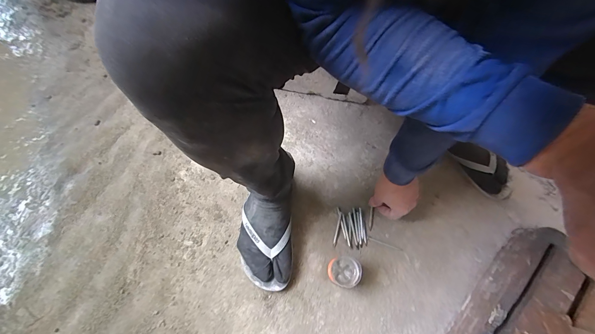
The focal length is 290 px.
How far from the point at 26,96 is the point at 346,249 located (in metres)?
0.873

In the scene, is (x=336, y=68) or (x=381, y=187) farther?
(x=381, y=187)

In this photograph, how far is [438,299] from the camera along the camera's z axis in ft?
1.858

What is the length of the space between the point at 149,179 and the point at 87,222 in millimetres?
150

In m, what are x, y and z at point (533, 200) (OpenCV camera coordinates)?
(0.545, 0.078, 0.660)

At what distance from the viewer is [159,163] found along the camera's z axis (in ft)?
2.175

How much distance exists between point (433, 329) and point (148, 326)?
1.771 ft

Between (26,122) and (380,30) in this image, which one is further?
(26,122)

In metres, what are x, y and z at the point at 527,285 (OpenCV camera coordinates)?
(0.419, 0.216, 0.522)

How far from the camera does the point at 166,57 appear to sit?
0.173m

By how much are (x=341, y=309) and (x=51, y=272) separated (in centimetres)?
57.5

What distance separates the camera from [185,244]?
0.596 meters

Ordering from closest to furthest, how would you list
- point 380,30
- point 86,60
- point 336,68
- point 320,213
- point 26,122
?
point 380,30
point 336,68
point 320,213
point 26,122
point 86,60

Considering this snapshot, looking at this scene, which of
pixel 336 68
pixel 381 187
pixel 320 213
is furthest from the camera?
pixel 320 213

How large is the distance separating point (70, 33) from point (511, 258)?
1.235 m

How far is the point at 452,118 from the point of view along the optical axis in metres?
0.229

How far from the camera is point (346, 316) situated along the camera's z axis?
1.815ft

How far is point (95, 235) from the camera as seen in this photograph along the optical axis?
23.55 inches

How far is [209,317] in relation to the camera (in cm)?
54.7

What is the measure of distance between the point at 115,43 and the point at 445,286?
654 mm

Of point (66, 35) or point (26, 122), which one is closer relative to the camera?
point (26, 122)

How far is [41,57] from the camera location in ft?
2.563

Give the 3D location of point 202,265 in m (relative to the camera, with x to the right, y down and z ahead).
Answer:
(-0.193, 0.201, 0.583)
